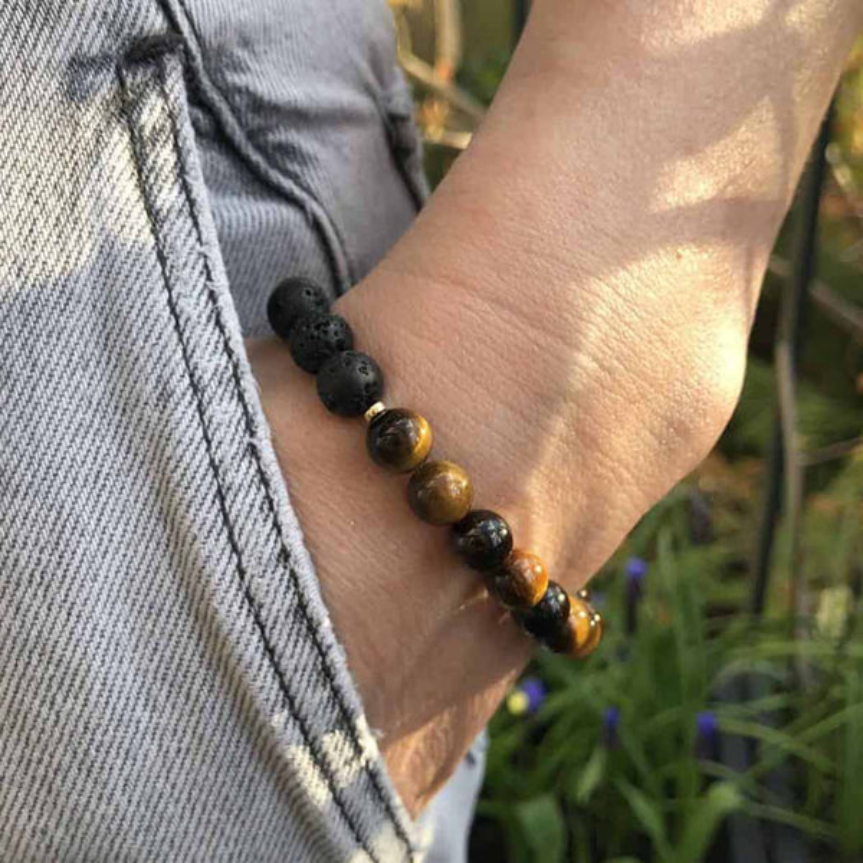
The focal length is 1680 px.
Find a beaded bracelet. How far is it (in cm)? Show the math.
Pixel: (427, 478)
Opposite edges: (275, 291), (583, 656)
Apparent size = √((583 - 275)² + (656 - 291)²) = 478 px
Actual size ≈ 6.0 cm
Depth = focal length · actual size / apparent size = 1680 · 6.0 / 478 = 21.1 cm
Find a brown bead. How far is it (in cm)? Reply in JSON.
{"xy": [399, 439], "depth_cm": 20.5}
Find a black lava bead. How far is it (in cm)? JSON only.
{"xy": [350, 383], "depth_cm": 20.7}
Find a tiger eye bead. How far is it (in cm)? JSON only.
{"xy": [440, 492], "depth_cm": 20.6}
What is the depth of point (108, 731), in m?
0.20
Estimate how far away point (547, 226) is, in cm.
20.9
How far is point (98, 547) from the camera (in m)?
0.20
